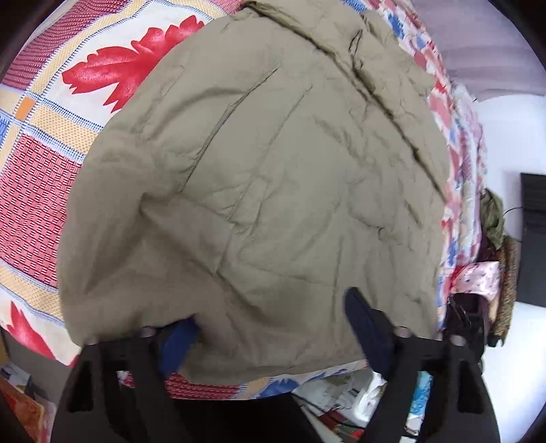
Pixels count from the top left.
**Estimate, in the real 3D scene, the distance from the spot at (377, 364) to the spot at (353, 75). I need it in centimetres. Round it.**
~29 centimeters

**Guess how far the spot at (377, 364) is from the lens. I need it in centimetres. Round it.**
~7 centimeters

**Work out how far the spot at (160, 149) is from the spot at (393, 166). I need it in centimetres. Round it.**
~27 centimeters

